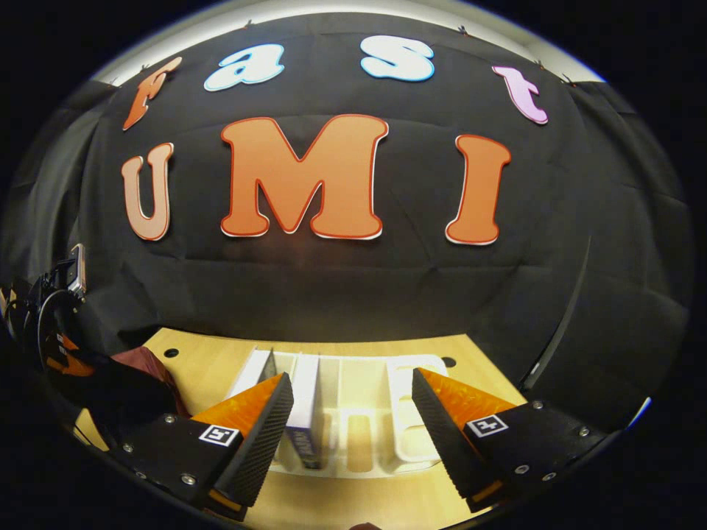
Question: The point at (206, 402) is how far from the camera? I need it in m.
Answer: Approximately 0.383 m.

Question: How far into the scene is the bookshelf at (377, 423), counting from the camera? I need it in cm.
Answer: 37.4 cm, roughly.

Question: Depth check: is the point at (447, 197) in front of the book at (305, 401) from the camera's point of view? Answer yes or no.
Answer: no

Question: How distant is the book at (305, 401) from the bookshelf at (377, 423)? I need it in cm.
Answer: roughly 25.8 cm

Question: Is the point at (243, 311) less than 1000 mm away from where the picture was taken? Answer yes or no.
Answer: yes

